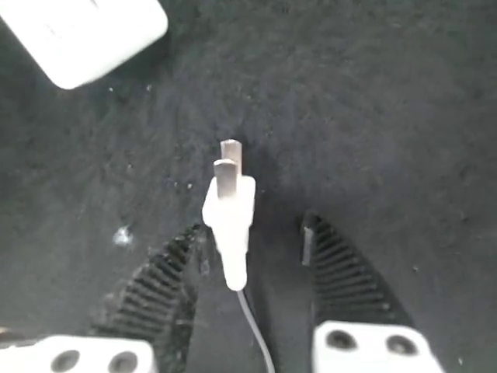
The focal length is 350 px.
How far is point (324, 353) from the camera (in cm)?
7.3
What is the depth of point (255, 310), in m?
0.146
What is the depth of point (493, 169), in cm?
11.2
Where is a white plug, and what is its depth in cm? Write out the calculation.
Location: (228, 205)
Endpoints: (202, 212), (252, 217)
Apparent size = sqrt((252 - 202)^2 + (217 - 212)^2) = 50 px
Real size: about 1.6 cm
Distance from the camera = focal length * real size / apparent size = 350 * 1.6 / 50 = 11.2 cm
